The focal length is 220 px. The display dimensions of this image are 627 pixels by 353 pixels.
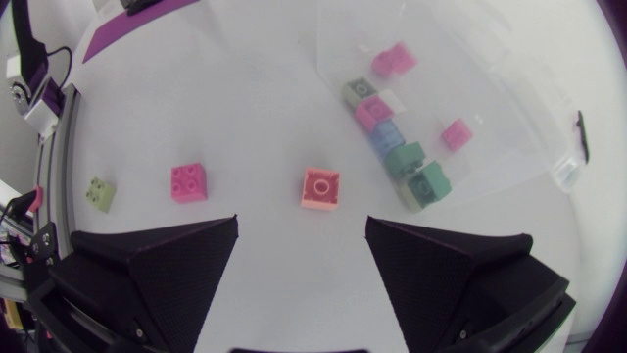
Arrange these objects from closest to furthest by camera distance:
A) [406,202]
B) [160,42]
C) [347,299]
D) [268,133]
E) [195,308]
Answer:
[195,308], [347,299], [406,202], [268,133], [160,42]

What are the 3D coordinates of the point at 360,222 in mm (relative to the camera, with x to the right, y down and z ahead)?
(53, 54, 204)

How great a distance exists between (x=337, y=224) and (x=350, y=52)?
16.9 cm

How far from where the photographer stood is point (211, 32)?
320 millimetres

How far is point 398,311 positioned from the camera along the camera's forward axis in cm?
6.8

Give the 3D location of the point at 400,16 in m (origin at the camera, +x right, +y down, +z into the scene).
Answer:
(0.064, -0.099, 0.114)

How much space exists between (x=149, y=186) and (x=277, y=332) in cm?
19.5

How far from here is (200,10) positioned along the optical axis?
0.366 m

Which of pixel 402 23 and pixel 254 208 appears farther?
pixel 254 208

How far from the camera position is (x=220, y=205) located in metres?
0.199

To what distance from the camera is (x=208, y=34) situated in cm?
31.7

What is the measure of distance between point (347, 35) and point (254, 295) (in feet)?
0.838

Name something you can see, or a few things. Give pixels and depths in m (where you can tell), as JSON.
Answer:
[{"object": "orange brick", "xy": [320, 189], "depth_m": 0.196}, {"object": "pale green brick", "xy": [99, 192]}, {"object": "red brick", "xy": [188, 183], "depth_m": 0.182}]

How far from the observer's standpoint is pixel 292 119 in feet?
0.814

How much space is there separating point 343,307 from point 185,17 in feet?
1.854

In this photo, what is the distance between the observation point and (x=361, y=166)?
0.230 meters

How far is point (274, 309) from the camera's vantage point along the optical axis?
0.163 meters

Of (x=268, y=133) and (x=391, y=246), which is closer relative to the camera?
(x=391, y=246)
